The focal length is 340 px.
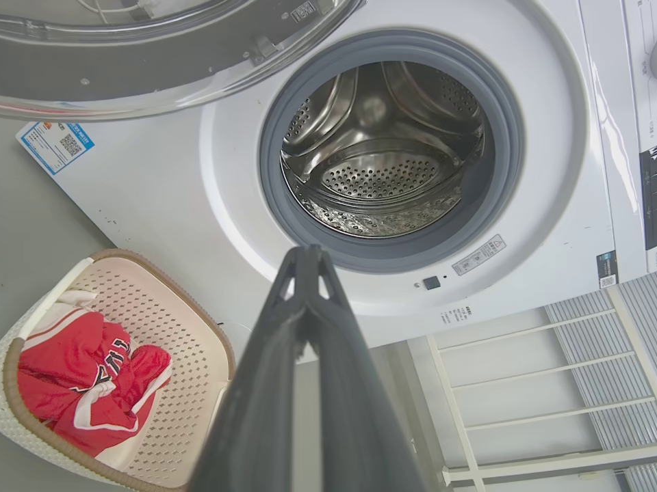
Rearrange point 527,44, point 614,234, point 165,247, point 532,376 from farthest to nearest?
1. point 532,376
2. point 165,247
3. point 614,234
4. point 527,44

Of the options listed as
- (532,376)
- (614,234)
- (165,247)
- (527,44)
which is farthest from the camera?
(532,376)

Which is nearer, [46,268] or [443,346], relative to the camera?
[46,268]

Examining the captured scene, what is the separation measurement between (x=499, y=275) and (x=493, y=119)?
23.7 cm

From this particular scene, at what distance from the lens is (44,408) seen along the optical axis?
14.16 inches

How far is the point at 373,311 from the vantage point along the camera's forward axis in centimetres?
58.7

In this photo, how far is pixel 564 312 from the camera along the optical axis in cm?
168.4

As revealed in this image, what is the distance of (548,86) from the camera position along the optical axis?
1.240ft

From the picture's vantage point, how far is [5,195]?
45.2cm

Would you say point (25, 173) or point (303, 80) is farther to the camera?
point (25, 173)

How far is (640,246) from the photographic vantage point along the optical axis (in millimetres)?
472

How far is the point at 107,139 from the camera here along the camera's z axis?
44.8 centimetres

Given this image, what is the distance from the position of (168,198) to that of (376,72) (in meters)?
0.511

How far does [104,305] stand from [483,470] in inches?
82.11

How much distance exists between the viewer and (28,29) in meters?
0.201

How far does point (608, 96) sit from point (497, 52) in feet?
0.440

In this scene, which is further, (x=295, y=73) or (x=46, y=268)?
(x=46, y=268)

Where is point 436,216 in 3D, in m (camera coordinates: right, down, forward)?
(0.168, -0.047, 0.535)

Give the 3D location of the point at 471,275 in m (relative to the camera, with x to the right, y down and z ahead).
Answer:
(0.225, 0.047, 0.542)

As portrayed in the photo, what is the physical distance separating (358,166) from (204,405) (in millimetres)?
627

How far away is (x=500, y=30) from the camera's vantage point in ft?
1.169

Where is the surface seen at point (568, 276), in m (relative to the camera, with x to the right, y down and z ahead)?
(0.353, 0.045, 0.505)

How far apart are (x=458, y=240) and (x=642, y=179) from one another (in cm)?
23.4
